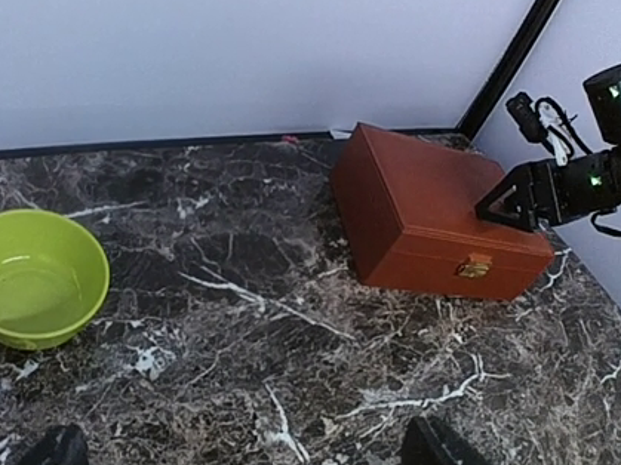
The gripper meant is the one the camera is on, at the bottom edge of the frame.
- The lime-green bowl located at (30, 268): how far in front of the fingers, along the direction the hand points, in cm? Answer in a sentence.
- The forward offset of the lime-green bowl located at (30, 268) from the gripper's fingertips along the tool axis is 25.2 cm.
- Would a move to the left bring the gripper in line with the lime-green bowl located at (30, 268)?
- Yes.
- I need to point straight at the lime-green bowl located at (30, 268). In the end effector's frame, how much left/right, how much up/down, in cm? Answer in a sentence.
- It's 16.7 cm to the left and 12.9 cm down in the gripper's frame.
